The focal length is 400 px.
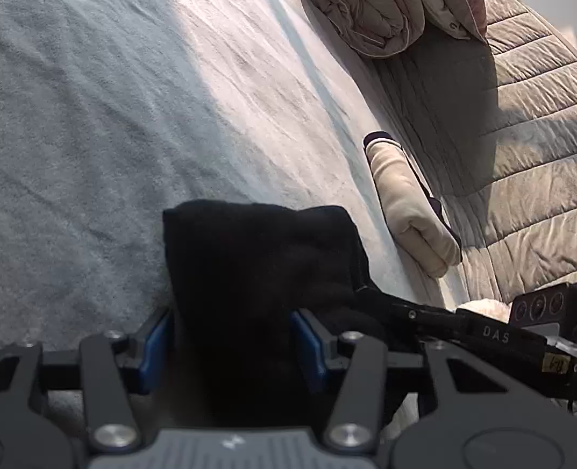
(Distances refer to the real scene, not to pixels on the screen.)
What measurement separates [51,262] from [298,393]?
10.3 cm

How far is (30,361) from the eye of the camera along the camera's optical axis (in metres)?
0.074

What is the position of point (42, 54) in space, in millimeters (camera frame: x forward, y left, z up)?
(143, 108, 82)

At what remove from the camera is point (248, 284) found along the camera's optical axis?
15.3 centimetres

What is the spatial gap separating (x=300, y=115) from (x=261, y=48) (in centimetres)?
8.5

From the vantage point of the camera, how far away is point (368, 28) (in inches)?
39.60

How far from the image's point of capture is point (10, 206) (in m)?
0.110

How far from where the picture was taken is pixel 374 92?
0.932 meters

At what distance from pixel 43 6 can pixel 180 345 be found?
0.178 meters

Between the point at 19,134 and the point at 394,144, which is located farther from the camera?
the point at 394,144

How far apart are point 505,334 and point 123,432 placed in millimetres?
229

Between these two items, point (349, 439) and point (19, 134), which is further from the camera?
point (19, 134)

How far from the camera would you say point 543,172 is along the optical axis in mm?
827

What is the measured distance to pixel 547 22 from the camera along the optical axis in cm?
98.3

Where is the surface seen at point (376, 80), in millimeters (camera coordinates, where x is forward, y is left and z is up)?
(1037, -252, 419)

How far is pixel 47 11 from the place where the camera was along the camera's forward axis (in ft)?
0.499

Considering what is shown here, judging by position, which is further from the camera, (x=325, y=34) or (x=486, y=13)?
(x=486, y=13)
